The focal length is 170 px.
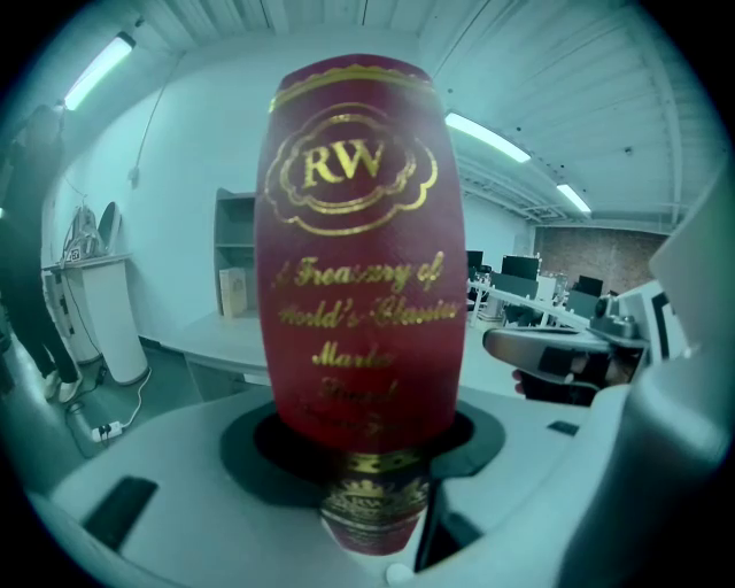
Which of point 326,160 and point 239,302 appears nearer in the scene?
point 326,160

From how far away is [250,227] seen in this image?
0.737 metres

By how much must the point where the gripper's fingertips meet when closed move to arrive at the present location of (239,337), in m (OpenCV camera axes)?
(-0.492, 0.108, 0.450)

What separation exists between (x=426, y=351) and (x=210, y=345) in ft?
2.375

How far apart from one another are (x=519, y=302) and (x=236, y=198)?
10.125 ft

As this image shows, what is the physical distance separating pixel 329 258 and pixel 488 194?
15.890ft

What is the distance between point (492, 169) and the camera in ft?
8.160

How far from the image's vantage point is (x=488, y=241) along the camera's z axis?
372.4cm

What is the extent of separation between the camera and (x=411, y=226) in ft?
0.158

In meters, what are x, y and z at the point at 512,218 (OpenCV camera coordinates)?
(4.014, -2.100, 3.727)

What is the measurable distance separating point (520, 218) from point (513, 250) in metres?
1.012

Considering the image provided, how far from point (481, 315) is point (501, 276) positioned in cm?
75.1

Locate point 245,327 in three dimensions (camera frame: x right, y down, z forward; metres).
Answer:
(-0.512, 0.140, 0.633)

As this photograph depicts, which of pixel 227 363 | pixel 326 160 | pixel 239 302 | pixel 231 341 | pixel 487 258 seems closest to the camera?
pixel 326 160

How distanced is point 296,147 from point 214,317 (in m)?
0.951

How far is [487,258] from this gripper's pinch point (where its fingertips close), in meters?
4.853

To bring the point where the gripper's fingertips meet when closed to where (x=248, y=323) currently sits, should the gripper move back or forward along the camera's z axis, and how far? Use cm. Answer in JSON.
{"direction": "forward", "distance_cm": 56.2}

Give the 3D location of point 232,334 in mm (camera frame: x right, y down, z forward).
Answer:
(-523, 156, 566)

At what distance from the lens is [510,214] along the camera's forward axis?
12.091ft

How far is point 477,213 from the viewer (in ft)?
11.604

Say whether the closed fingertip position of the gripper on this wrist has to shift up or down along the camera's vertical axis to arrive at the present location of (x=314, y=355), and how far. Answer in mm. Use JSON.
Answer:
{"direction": "up", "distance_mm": 34}

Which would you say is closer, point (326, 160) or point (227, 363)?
point (326, 160)

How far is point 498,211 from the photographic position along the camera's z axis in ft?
11.880

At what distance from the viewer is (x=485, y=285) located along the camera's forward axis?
2585 millimetres

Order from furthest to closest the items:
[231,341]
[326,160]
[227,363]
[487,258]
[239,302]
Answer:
[487,258] > [239,302] > [231,341] > [227,363] > [326,160]

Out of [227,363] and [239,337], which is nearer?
[227,363]

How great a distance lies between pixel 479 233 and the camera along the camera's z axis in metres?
3.642
